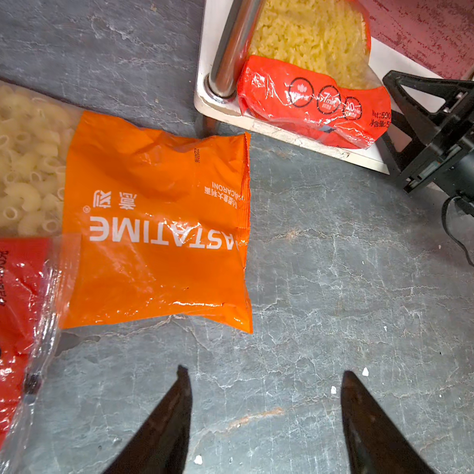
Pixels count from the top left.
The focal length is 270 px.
### how far is the orange PASTATIME macaroni bag @ column 157, row 193 away from the gripper tips
Give it in mm.
It's 156 mm.

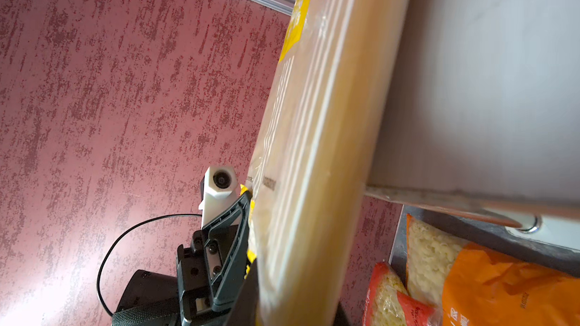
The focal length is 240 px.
### how far is the bag @ column 512, row 304 away from the gripper tips
Give it in mm.
It's 345 mm.

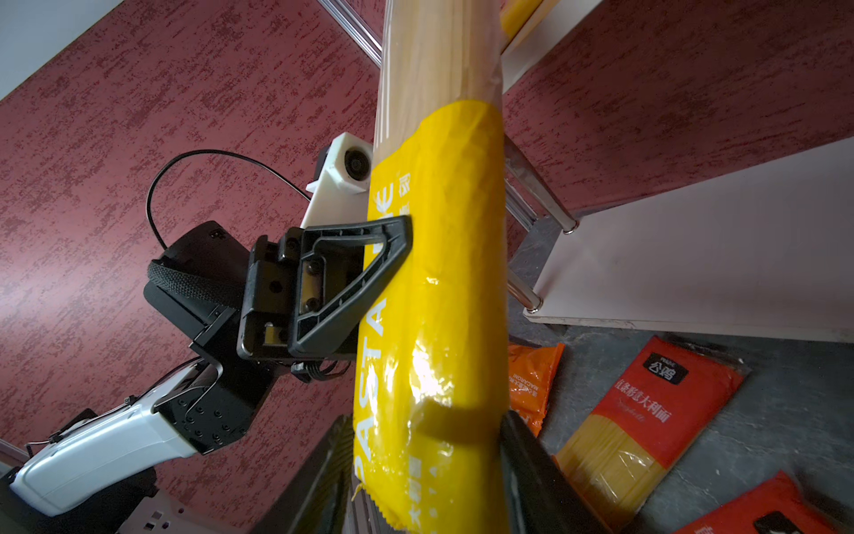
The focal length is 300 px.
### how far is the orange bag @ column 532, row 362 away from the gripper tips
Give it in mm.
It's 392 mm.

